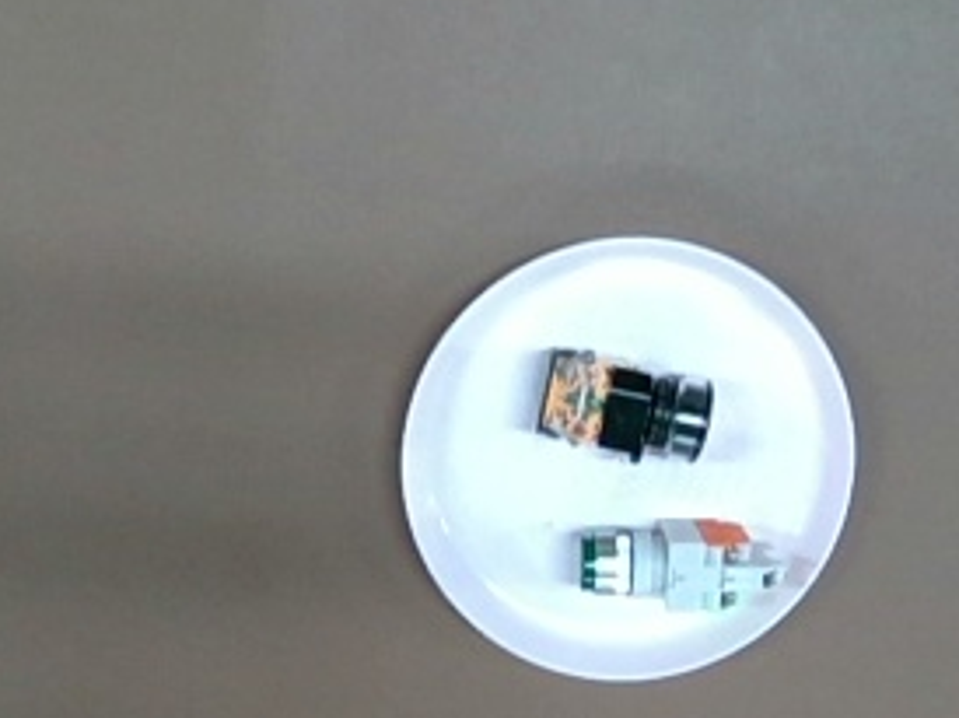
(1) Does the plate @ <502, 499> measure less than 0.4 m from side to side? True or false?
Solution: true
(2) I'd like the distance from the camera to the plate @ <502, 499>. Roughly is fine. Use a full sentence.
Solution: The distance between the lens and the plate @ <502, 499> is 56 cm.
